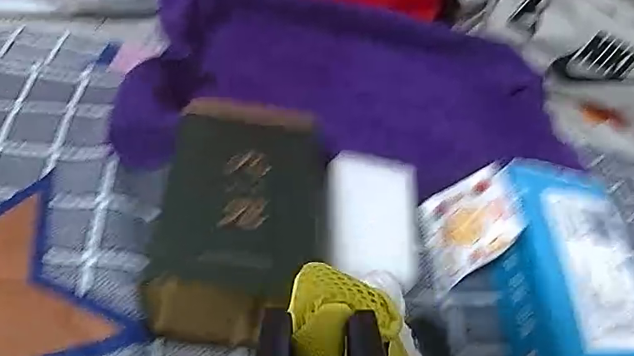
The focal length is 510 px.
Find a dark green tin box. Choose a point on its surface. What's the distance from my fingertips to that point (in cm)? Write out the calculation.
Where the fingertips would meet: at (316, 329), depth ~ 13.1 cm
Dark green tin box: at (234, 217), depth ~ 23.7 cm
Ahead = object depth - fingertip depth = 23.7 - 13.1 = 10.6 cm
Right of the fingertips ~ -3.8 cm
Down from the fingertips ~ -2.5 cm
Straight-line distance = sqrt(ahead**2 + right**2 + down**2) = sqrt(10.6**2 + (-3.8)**2 + (-2.5)**2) = 11.5 cm
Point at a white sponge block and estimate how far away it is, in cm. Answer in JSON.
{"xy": [376, 217], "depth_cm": 29.7}
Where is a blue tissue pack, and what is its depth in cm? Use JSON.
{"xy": [559, 284], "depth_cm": 27.0}
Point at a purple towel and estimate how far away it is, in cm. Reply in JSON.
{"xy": [351, 76], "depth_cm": 43.9}
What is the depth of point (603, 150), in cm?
49.5
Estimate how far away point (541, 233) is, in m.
0.294
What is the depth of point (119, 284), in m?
0.260
